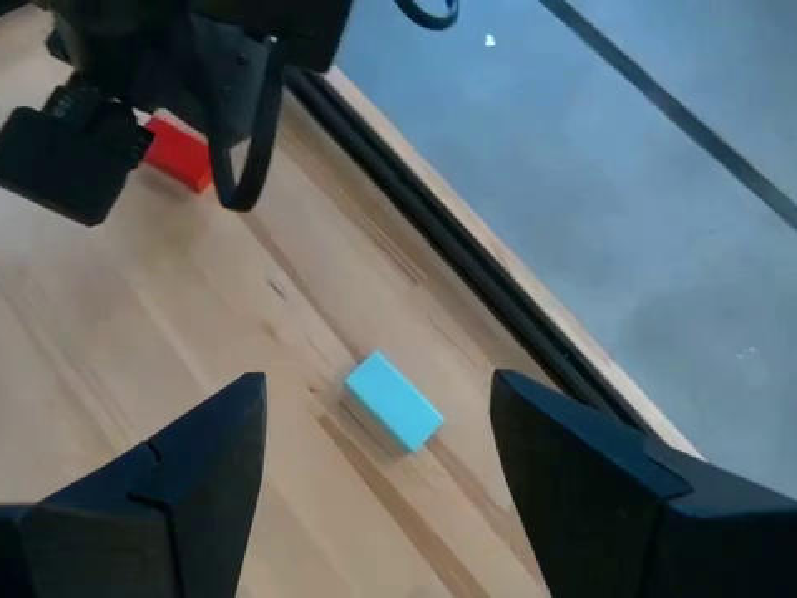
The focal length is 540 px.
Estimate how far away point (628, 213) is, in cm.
144.6
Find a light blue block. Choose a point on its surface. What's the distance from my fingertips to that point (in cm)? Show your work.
Where the fingertips would meet: at (386, 391), depth ≈ 10.9 cm
Light blue block: at (391, 399), depth ≈ 33.4 cm
Ahead = object depth - fingertip depth = 33.4 - 10.9 = 22.5 cm
Right of the fingertips ≈ 2.5 cm
Down from the fingertips ≈ 4.4 cm
Distance = sqrt(ahead^2 + right^2 + down^2) = sqrt(22.5^2 + 2.5^2 + 4.4^2) = 23.1 cm
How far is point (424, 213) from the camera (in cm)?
38.2
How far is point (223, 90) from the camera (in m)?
0.27
